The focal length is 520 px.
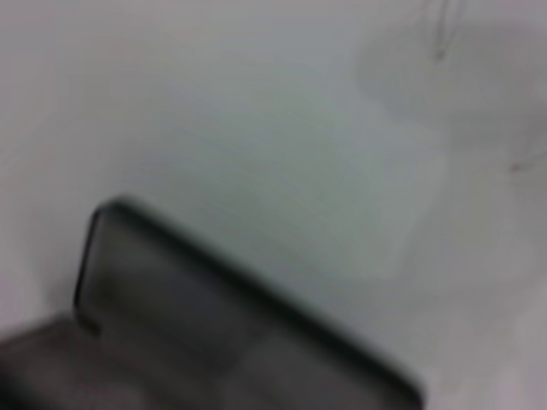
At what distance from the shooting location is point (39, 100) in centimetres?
30.9

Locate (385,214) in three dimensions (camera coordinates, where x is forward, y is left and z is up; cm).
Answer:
(27.7, -6.3, -0.4)

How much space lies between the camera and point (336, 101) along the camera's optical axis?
0.978 ft

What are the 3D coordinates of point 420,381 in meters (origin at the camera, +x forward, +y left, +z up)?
(0.250, -0.072, -0.083)

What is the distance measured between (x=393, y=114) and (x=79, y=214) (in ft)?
0.601

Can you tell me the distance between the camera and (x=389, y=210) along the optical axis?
0.277m

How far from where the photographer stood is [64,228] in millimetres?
285

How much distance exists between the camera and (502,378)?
24.9cm

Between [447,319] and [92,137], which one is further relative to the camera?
[92,137]

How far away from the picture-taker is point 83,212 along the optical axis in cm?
28.7

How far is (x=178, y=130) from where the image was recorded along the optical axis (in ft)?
0.979

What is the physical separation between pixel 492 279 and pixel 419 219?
0.046 metres

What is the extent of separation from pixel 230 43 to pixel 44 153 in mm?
125

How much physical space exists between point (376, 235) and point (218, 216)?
0.085 m

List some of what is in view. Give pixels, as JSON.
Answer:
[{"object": "blurred dark slab", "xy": [223, 342]}]

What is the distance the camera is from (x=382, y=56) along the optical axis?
305 mm

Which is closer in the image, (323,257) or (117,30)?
(323,257)
